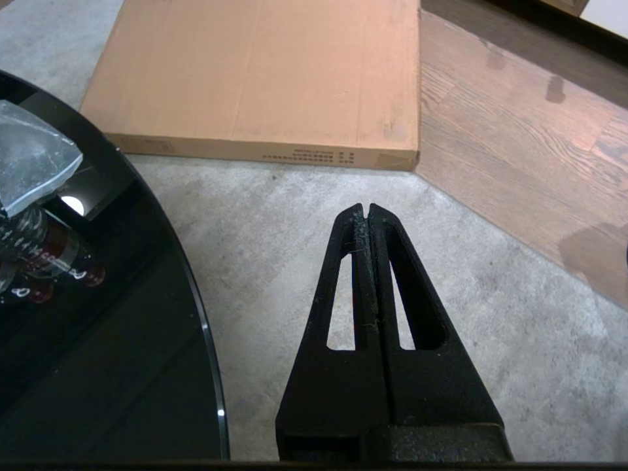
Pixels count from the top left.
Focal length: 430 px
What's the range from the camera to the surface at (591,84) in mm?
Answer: 962 mm.
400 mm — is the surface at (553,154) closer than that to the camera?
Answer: No.
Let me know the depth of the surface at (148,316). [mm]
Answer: Somewhere near 338 mm.
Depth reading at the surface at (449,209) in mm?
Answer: Approximately 848 mm.
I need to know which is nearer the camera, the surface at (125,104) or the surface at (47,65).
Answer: Should be the surface at (125,104).
